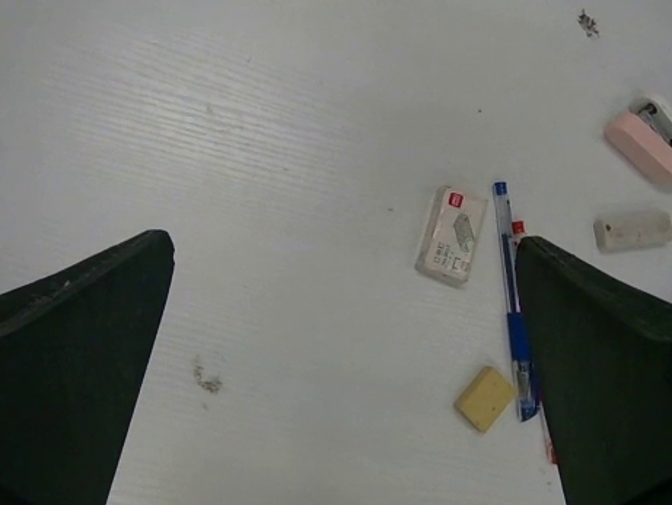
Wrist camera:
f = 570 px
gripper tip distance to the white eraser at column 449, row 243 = 20.9 cm
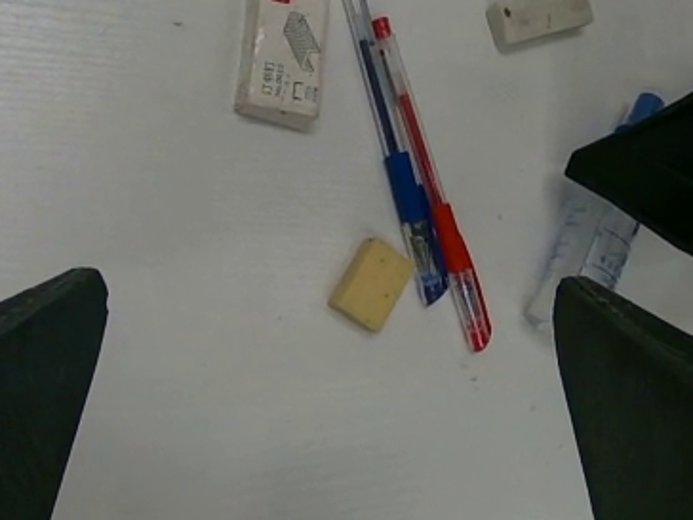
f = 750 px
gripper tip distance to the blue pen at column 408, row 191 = 16.8 cm
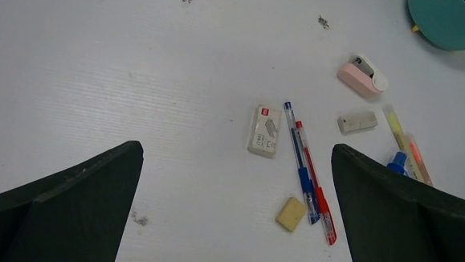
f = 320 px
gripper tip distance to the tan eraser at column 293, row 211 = 23.2 cm
